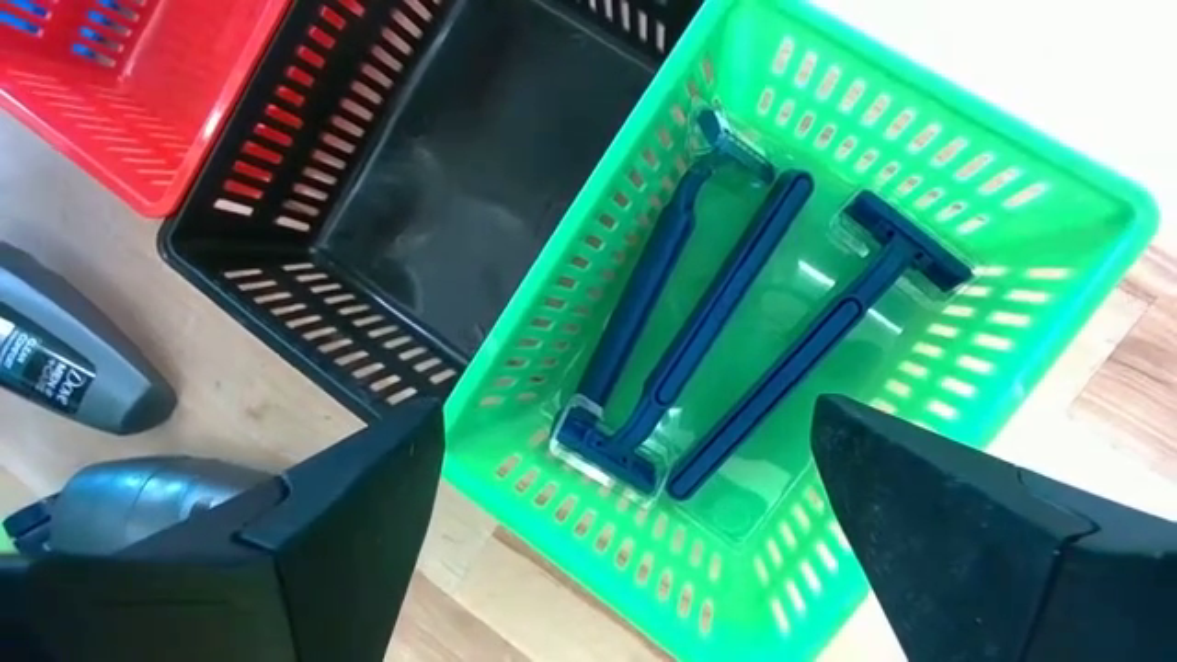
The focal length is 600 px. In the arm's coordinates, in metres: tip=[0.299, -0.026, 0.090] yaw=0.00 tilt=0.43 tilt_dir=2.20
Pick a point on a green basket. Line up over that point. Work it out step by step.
Green basket: at (1030, 241)
Spot straight below the gripper: (688, 387)
Offset right in the image ≈ 0.092 m
Offset up in the image ≈ 0.042 m
Image right, in the arm's axes = (cos(yaw), sin(yaw)) = (cos(0.00), sin(0.00)) = (1.000, 0.000)
Image up, in the arm's axes = (-sin(yaw), cos(yaw)) = (0.000, 1.000)
Move = offset right × image right + offset up × image up = 0.092 × (1.000, 0.000) + 0.042 × (0.000, 1.000) = (0.092, 0.042) m
Target = tip + move = (0.299, -0.026) + (0.092, 0.042) = (0.391, 0.016) m
Length of the move = √(0.092² + 0.042²) = 0.101 m
Lined up before moving (within 0.02 m)? 0.101 ≥ 0.02, so no
